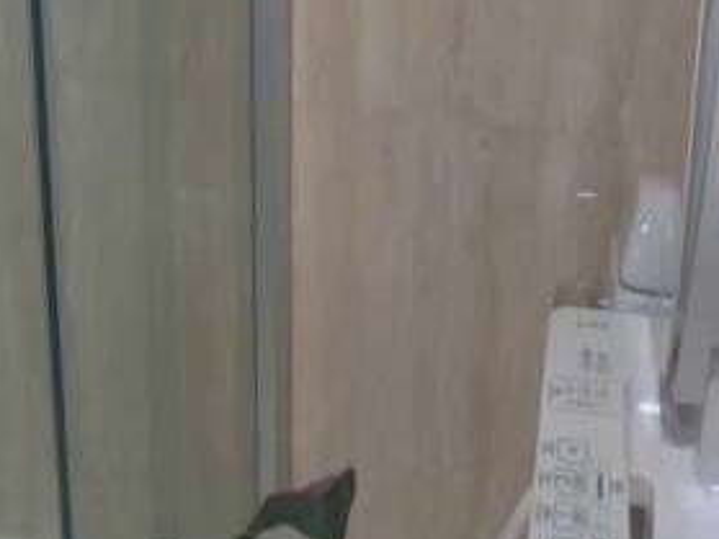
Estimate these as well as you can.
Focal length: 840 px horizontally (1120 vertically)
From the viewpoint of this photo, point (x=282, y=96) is 97.4cm away.
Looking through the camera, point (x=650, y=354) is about 65.6cm away.
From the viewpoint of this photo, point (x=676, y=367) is 57.7cm away.
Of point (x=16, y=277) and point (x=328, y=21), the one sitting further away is point (x=328, y=21).
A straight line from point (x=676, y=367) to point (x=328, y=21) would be 52.6cm long.
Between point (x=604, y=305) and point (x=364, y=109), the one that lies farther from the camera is point (x=364, y=109).
